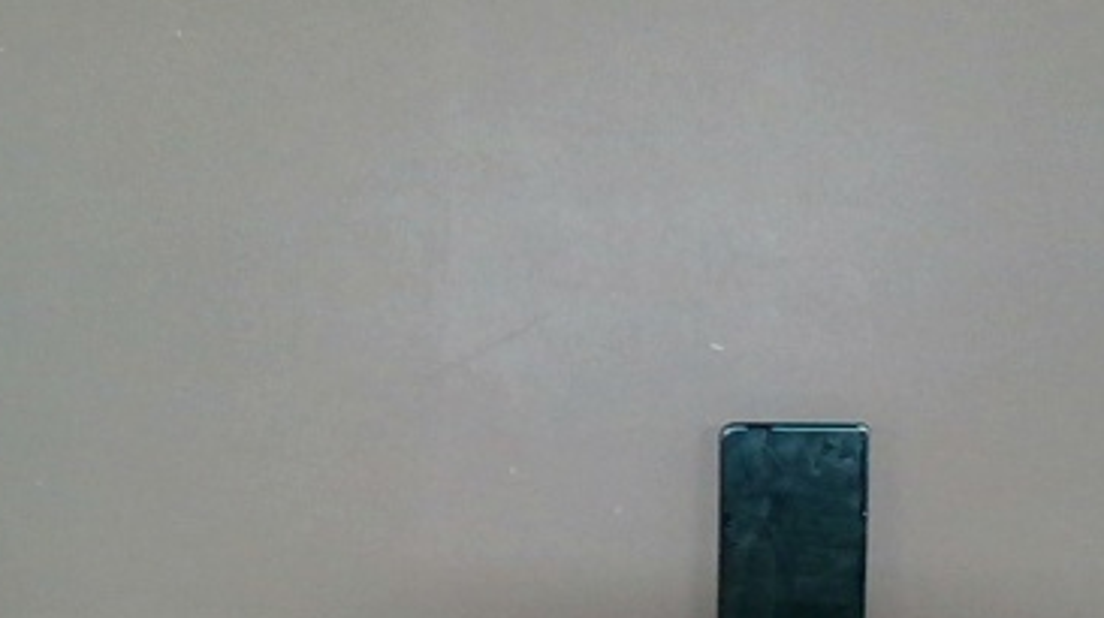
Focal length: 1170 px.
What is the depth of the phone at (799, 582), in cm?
56.5
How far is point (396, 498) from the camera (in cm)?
58.2
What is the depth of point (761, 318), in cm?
57.0
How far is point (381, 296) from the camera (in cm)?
57.6
